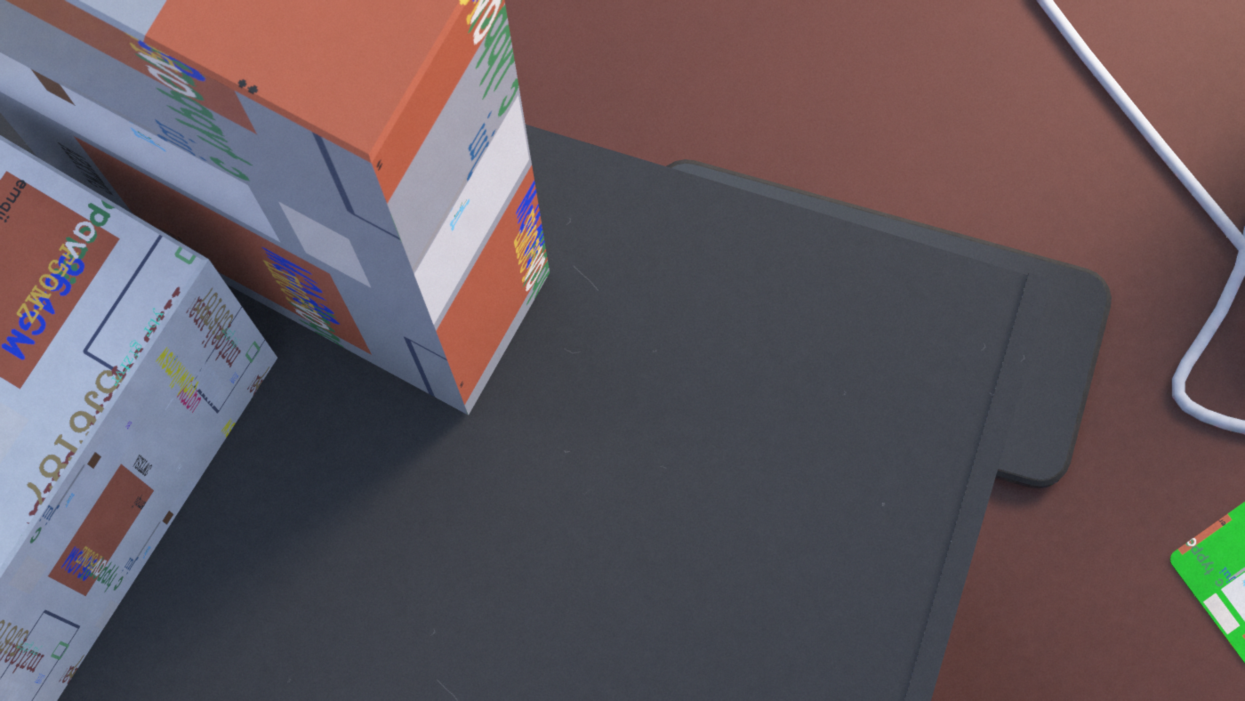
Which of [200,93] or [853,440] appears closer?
[200,93]

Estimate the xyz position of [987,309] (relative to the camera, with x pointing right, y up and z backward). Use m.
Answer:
(0.078, 0.009, -0.538)

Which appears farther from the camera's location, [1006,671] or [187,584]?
[1006,671]

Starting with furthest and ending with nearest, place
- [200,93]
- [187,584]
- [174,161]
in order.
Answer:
[187,584] > [174,161] > [200,93]

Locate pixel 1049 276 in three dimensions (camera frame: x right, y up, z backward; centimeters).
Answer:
(14.5, 2.5, -86.1)

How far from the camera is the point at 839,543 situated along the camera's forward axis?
52.8 cm

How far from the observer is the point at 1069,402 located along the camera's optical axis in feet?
2.793

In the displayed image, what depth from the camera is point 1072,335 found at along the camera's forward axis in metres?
0.856

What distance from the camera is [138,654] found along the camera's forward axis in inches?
20.67

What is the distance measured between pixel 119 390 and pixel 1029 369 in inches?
18.28

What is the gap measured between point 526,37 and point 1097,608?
27.8 cm

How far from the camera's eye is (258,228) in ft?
1.479

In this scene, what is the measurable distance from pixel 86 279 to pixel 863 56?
47.9 centimetres

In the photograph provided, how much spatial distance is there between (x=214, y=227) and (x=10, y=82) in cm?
5.0

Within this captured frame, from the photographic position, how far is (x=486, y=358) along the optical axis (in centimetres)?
52.0

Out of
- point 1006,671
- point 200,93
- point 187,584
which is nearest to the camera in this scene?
point 200,93

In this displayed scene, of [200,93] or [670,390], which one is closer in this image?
[200,93]

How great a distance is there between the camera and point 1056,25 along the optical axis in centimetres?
88.5

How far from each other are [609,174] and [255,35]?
19.8 cm

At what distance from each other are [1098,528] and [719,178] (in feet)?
0.574

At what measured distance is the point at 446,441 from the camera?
53.4cm

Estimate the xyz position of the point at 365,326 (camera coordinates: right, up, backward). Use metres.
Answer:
(-0.050, 0.005, -0.494)

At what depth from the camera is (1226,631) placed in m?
0.842
